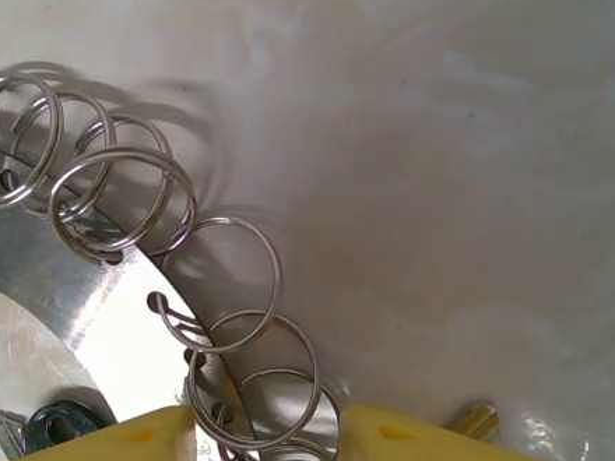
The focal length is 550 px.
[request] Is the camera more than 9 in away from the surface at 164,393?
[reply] no
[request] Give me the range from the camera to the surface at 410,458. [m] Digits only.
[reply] 0.07
